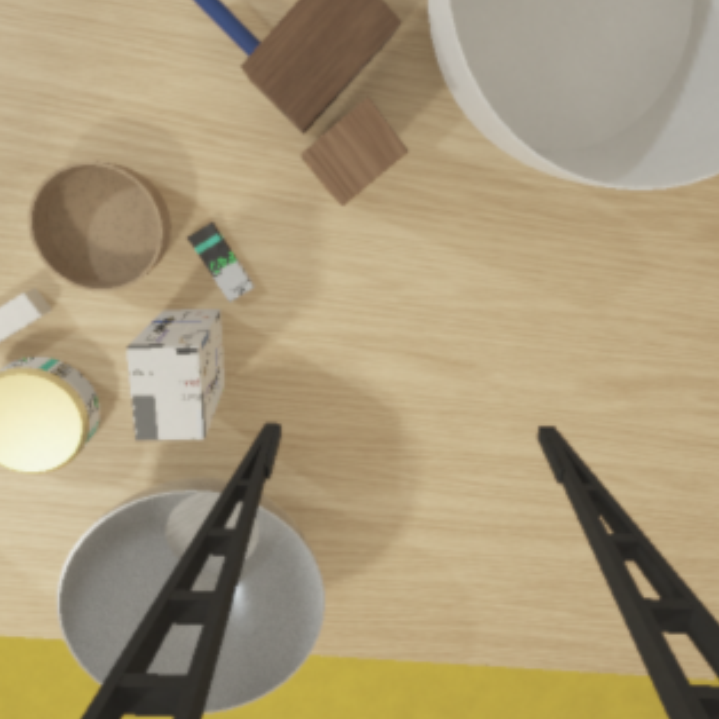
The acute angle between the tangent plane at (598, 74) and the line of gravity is 90°.
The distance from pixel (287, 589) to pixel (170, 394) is 0.215 meters.
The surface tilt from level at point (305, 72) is 0°.
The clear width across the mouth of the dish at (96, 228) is 0.084 meters.
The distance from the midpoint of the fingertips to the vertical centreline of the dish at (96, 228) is 0.172 meters.
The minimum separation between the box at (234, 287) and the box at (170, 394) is 0.011 meters.
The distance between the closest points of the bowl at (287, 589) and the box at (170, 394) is 0.041 meters.
